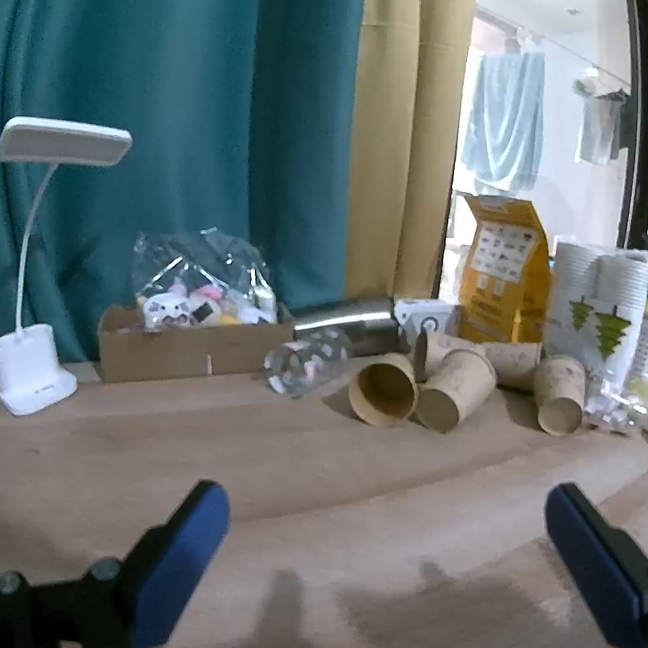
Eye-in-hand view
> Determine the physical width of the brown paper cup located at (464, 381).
It's about 6.1 centimeters across.
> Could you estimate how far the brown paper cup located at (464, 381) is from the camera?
Somewhere near 42.7 centimeters.
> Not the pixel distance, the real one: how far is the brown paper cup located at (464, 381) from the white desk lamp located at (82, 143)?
I get 47.9 centimeters.
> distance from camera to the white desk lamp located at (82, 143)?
Maybe 25.0 centimeters.
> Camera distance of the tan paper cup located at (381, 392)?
I'd estimate 44.1 centimeters.
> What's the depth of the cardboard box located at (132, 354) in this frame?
The depth is 41.4 centimeters.
